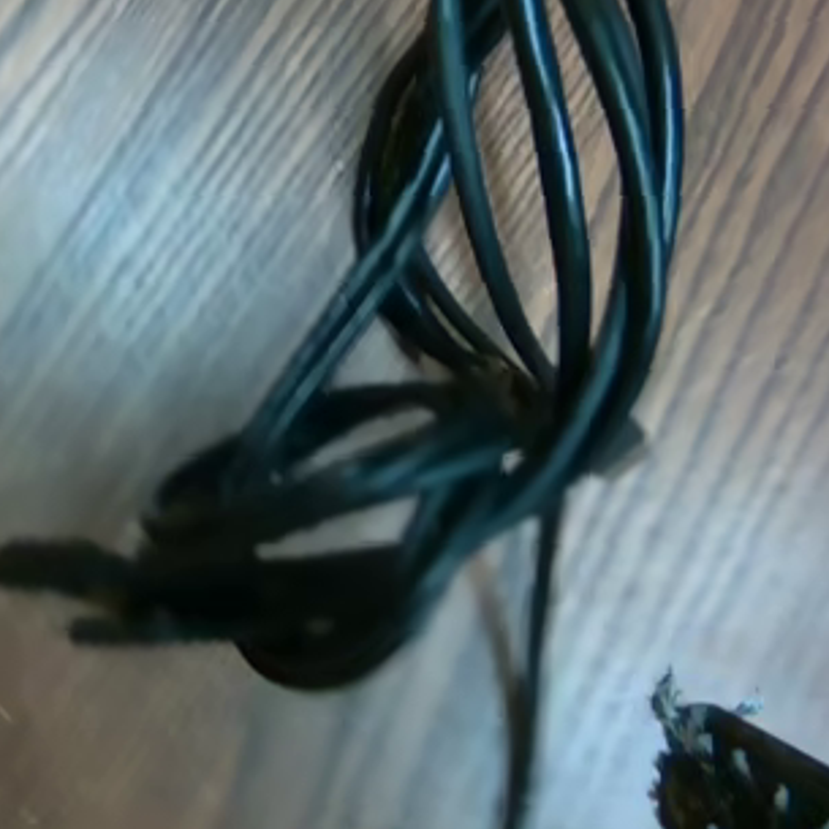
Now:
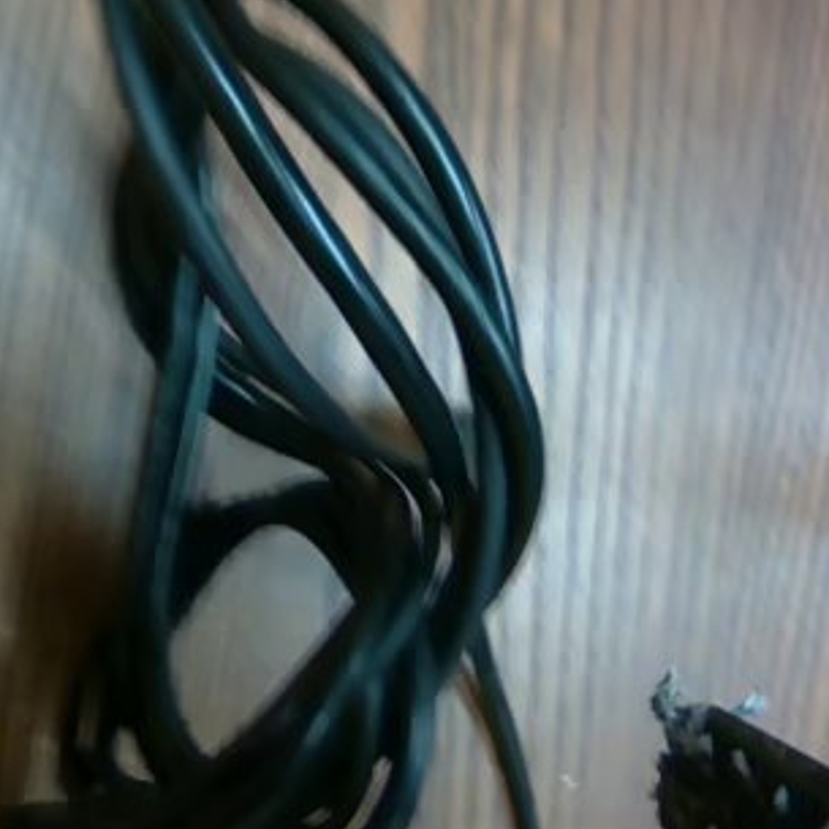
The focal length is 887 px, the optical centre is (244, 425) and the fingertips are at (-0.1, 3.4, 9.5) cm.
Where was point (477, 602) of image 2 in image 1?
[544, 475]
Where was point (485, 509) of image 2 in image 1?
[591, 372]
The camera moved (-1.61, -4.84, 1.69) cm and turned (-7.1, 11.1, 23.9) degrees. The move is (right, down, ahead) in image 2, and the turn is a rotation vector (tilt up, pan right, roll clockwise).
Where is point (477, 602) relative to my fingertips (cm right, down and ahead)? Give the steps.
Same point in image 1: (544, 475)
Lens distortion: small
Corrected for the turn = (544, 475) rotated by (7.1, -11.1, -23.9) degrees = (341, 281)
Parallax in y = 281 - 602 = -321 px
Pixels from centre = 281 - 425 = -144 px
Depth = (focal length * move down - pixels from centre * move ahead) / parallax = (887 * (-4.84) - (-144) * 1.69) / (-321) = (-4293.08 - (-243.36)) / (-321) = -4049.72 / (-321) = 12.6 cm
Right of the camera = (x - centre x) * depth / focal length = (477 - 244) * 12.6 / 887 = 3.3 cm
Down from the camera = (y - centre y) * depth / focal length = (602 - 425) * 12.6 / 887 = 2.5 cm
From the fingertips = (right, down, depth) - fingertips = (3.3, 2.5, 12.6) - (-0.1, 3.4, 9.5) = (3.4, -0.9, 3.1) cm
Between the fingers? no
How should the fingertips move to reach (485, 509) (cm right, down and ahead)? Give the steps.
Same point in image 1: (591, 372)
Lens distortion: small
Corrected for the turn = (591, 372) rotated by (7.1, -11.1, -23.9) degrees = (344, 170)
Parallax in y = 170 - 509 = -339 px
Pixels from centre = 170 - 425 = -255 px
Depth = (focal length * move down - pixels from centre * move ahead) / parallax = (887 * (-4.84) - (-255) * 1.69) / (-339) = (-4293.08 - (-430.95)) / (-339) = -3862.13 / (-339) = 11.4 cm
Right of the camera = (x - centre x) * depth / focal length = (485 - 244) * 11.4 / 887 = 3.1 cm
Down from the camera = (y - centre y) * depth / focal length = (509 - 425) * 11.4 / 887 = 1.1 cm
From the fingertips = (right, down, depth) - fingertips = (3.1, 1.1, 11.4) - (-0.1, 3.4, 9.5) = (3.2, -2.3, 1.9) cm
Between the fingers? no
